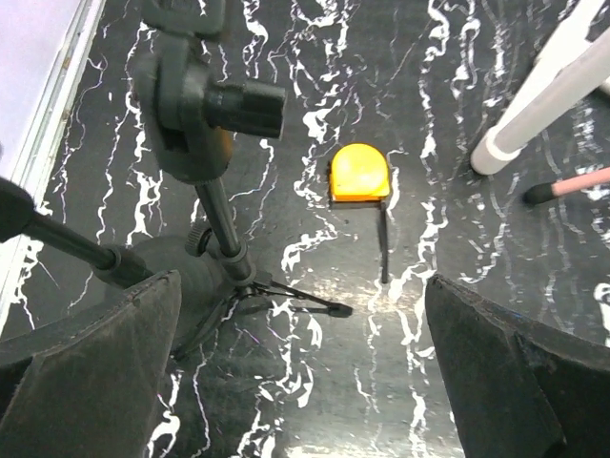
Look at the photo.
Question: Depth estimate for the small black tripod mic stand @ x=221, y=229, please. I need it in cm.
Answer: About 19.1 cm.

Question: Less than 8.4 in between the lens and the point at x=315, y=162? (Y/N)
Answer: N.

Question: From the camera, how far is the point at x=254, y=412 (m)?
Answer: About 0.360 m.

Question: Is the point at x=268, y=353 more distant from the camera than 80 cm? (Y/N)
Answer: N.

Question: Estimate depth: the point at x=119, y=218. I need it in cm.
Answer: About 40.2 cm.

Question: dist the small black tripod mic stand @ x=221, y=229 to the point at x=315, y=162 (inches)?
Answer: About 10.1 in.

